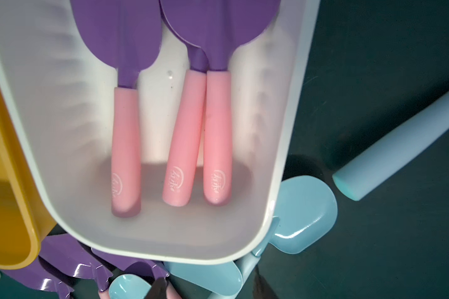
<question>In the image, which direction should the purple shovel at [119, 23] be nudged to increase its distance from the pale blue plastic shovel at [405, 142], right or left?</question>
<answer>Left.</answer>
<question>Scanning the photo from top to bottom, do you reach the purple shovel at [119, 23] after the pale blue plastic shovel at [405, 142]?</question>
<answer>No.</answer>
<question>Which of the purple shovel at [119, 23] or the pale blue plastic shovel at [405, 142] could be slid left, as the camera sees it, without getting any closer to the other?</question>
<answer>The purple shovel.</answer>
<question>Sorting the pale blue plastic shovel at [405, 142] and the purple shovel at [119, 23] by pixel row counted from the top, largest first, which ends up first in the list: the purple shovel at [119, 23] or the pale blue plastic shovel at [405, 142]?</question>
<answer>The pale blue plastic shovel.</answer>
